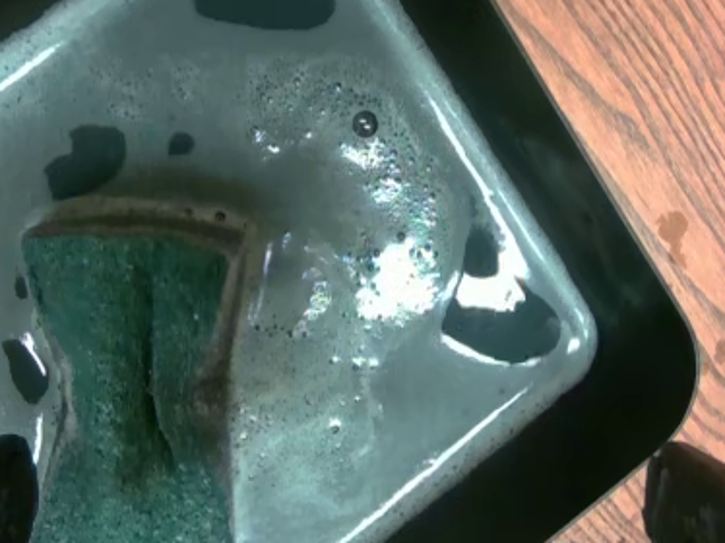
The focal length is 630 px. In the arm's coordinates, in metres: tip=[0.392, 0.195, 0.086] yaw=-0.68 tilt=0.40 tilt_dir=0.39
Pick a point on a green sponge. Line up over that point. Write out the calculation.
Green sponge: at (138, 390)
Going straight down, the gripper lands at: (277, 336)
Offset right in the image ≈ -0.035 m
Offset up in the image ≈ -0.005 m
Image right, in the arm's axes = (cos(yaw), sin(yaw)) = (cos(-0.68), sin(-0.68)) = (0.778, -0.629)
Image up, in the arm's axes = (-sin(yaw), cos(yaw)) = (0.629, 0.778)
Move = offset right × image right + offset up × image up = -0.035 × (0.778, -0.629) + (-0.005) × (0.629, 0.778) = (-0.030, 0.018) m
New position = tip + move = (0.392, 0.195) + (-0.030, 0.018) = (0.362, 0.213) m
Distance to move = √((-0.030)² + 0.018²) = 0.035 m
Lined up before moving (within 0.02 m)? 0.035 ≥ 0.02, so no
